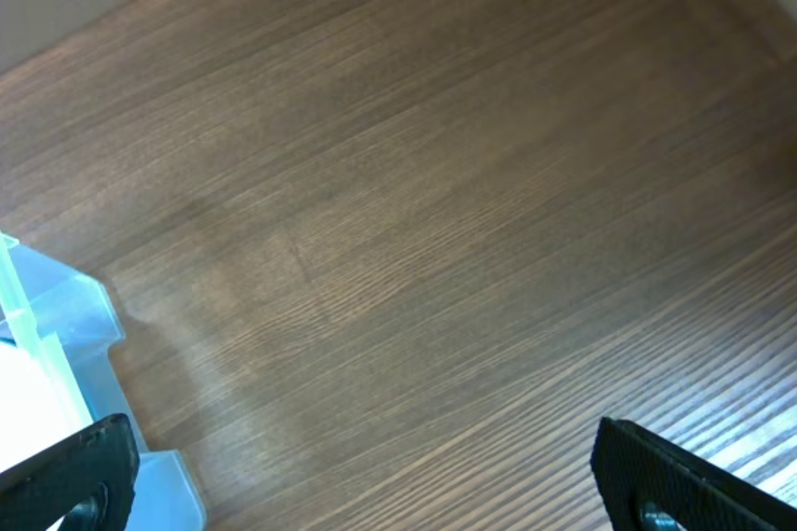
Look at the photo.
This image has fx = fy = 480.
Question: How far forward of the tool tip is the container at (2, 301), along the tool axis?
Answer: Approx. 0.166 meters

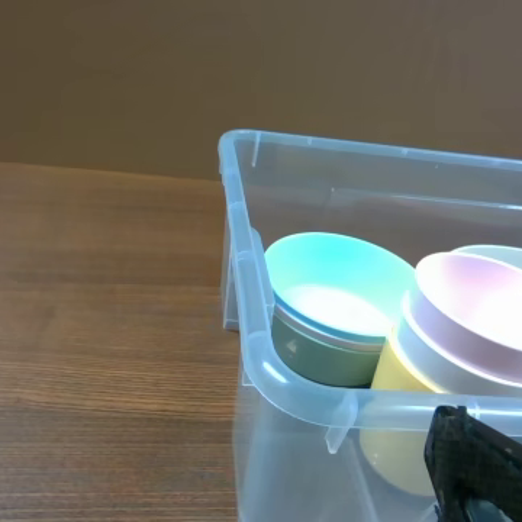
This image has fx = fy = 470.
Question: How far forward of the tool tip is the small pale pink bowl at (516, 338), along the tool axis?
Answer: Approx. 0.096 meters

